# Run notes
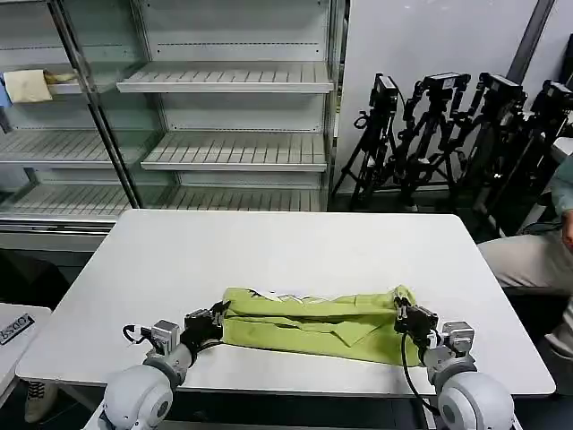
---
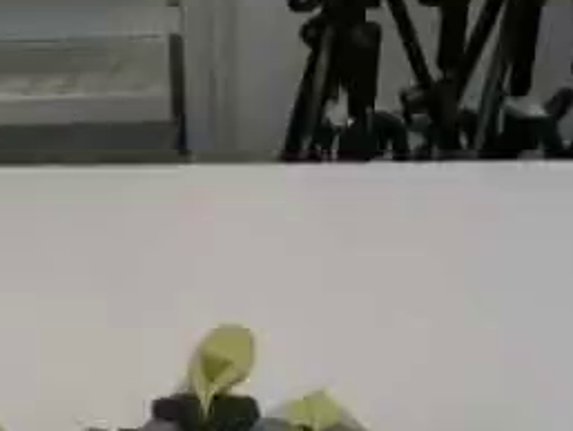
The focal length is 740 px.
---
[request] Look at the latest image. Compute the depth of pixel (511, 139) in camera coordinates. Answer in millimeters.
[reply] 1226
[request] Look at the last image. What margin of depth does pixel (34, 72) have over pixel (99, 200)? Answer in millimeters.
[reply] 632
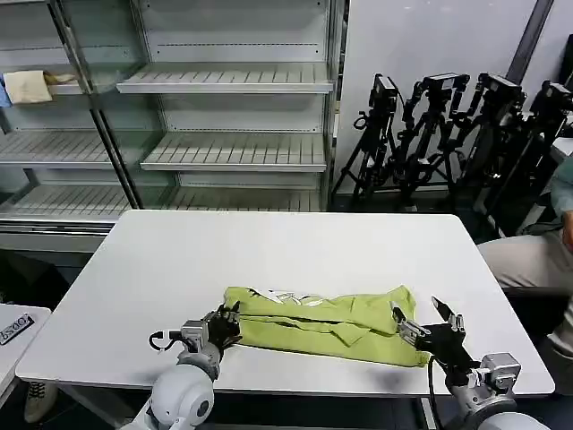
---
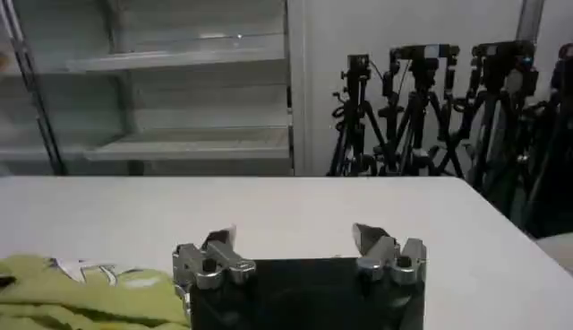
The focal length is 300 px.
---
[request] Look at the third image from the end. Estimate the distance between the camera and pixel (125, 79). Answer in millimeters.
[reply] 1118
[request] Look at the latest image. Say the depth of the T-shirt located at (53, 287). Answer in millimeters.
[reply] 368
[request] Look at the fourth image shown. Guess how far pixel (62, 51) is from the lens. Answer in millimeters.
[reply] 1173
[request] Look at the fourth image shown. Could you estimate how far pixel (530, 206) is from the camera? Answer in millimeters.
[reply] 1153
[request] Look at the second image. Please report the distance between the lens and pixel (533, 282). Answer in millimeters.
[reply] 431
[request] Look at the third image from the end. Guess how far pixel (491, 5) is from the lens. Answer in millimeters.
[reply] 1196
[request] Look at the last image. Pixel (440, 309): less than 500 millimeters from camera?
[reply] yep
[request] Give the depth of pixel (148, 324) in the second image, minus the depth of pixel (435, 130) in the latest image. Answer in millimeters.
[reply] -918
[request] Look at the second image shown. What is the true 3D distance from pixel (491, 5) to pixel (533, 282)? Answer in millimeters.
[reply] 862
